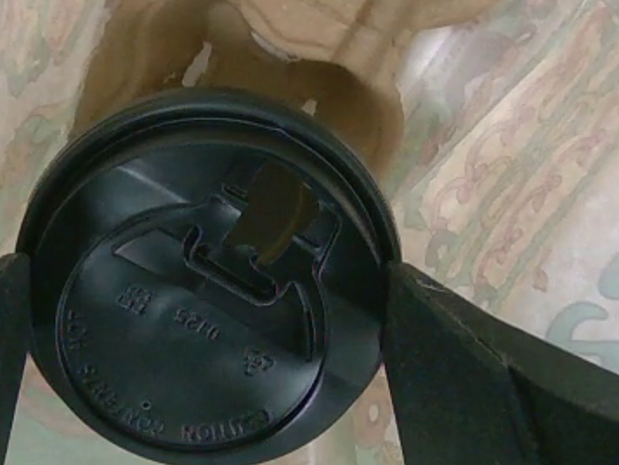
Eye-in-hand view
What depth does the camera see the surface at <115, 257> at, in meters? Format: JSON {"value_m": 0.137}
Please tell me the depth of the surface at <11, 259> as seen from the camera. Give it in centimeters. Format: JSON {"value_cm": 12.9}
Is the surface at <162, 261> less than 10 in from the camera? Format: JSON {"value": true}
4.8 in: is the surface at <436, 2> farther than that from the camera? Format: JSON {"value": true}
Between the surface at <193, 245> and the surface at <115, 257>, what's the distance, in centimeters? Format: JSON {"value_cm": 1.6}
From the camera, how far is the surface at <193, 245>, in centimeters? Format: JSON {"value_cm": 13.9}
